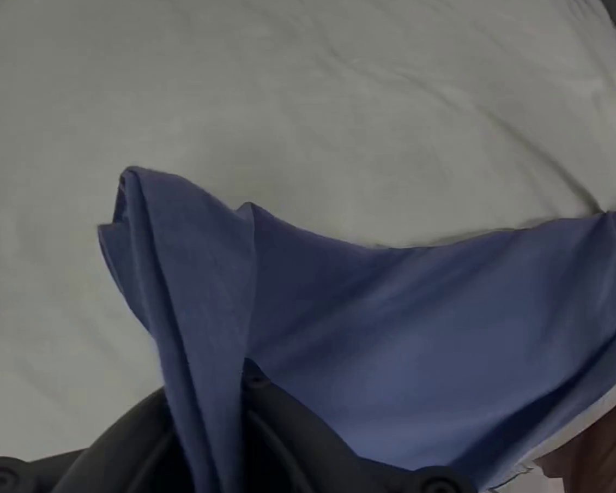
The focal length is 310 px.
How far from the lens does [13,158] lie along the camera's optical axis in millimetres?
186

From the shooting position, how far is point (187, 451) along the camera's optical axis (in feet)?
0.217

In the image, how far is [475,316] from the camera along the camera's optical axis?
0.599ft

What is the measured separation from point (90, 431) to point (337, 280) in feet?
0.587

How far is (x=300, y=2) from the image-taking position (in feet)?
0.892

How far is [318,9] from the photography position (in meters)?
0.269

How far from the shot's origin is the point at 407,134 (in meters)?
0.220

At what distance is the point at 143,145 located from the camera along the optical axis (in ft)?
0.648

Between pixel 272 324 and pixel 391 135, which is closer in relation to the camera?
pixel 272 324

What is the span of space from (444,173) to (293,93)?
12.8 cm

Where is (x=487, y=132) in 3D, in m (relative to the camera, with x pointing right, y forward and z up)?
(0.159, 0.232, 0.092)

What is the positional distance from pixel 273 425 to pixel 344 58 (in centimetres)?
27.3

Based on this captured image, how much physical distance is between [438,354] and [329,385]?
0.069m

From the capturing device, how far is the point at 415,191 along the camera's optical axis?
0.205 m

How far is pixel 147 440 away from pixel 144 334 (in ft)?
0.385

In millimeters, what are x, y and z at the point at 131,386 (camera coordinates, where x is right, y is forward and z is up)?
(-99, 149, -85)

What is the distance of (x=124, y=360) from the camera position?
15.3 centimetres

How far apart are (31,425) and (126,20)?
1.387 ft

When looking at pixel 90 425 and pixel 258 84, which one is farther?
pixel 258 84

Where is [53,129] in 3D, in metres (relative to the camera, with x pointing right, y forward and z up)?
(-0.223, 0.198, 0.108)
